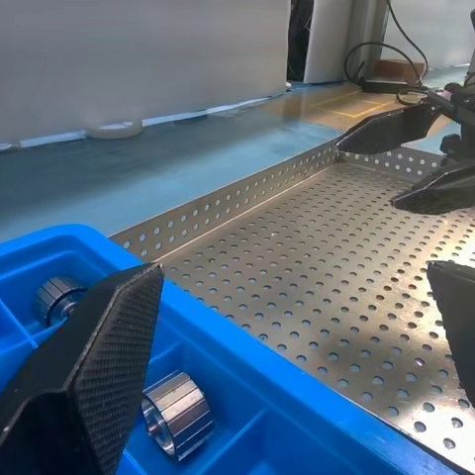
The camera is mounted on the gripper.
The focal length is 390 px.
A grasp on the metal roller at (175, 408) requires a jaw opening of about 3.0 centimeters.
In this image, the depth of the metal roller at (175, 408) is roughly 17.0 centimeters.
